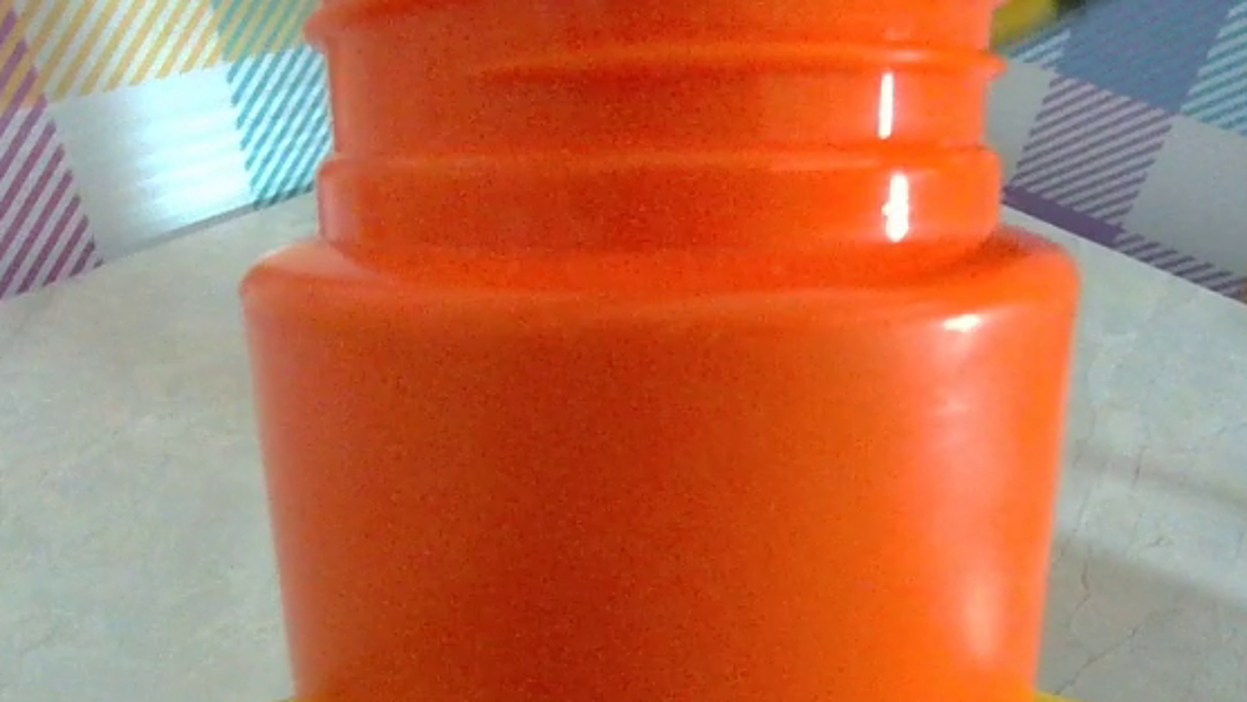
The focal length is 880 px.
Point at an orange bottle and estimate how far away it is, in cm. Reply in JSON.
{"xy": [662, 351], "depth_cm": 4.4}
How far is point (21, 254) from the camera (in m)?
0.425
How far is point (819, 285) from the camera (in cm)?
4.7
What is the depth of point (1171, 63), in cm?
58.7
